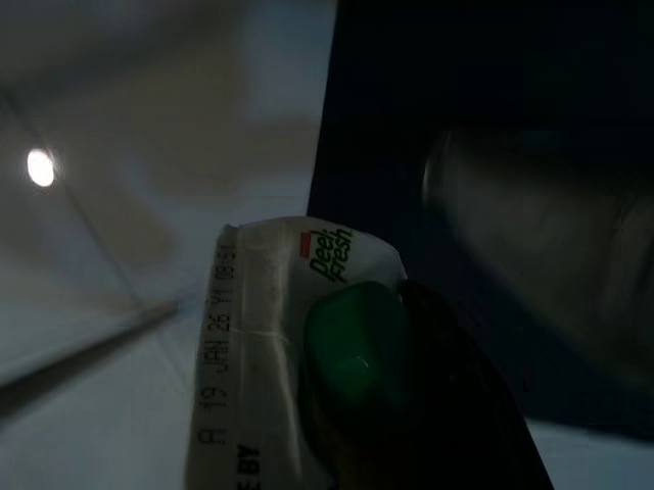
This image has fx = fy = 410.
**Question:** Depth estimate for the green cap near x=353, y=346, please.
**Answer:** 7 centimeters

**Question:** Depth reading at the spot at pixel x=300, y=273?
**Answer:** 9 centimeters

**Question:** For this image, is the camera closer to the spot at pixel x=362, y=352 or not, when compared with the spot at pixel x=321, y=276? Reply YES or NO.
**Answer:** YES

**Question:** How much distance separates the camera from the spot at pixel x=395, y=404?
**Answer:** 7 centimeters

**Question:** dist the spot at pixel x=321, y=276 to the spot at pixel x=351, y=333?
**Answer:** 2 centimeters

